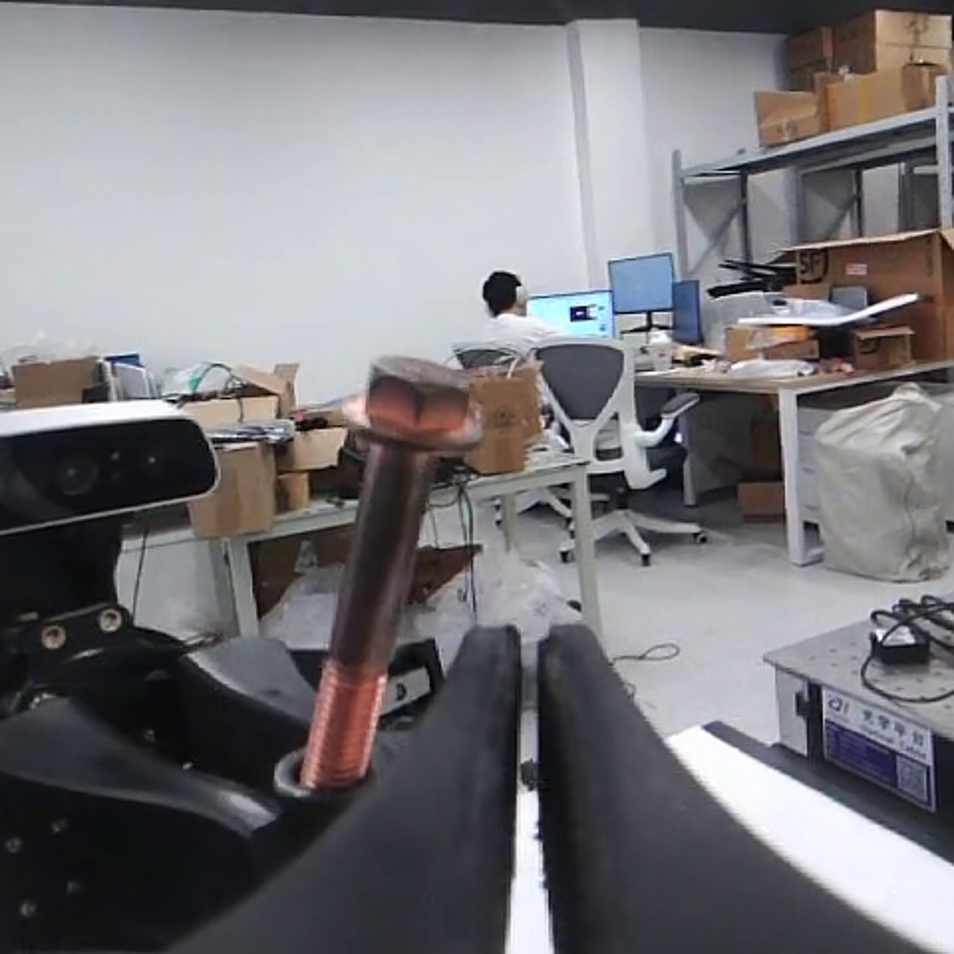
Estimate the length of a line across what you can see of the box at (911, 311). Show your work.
Actual size ~ 48.4 cm
Opposite edges: (902, 232), (917, 361)
Size in pixels = sqrt((917 - 902)**2 + (361 - 232)**2) = 130 px
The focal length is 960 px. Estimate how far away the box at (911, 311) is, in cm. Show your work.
Depth = focal length * actual size / size in pixels = 960 * 48.4 / 130 = 357.4 cm
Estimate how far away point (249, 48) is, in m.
4.16
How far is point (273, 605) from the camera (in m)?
2.66
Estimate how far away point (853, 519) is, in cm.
341.1
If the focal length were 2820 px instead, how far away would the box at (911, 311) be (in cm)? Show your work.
Depth = focal length * actual size / size in pixels = 2820 * 48.4 / 130 = 1049.9 cm
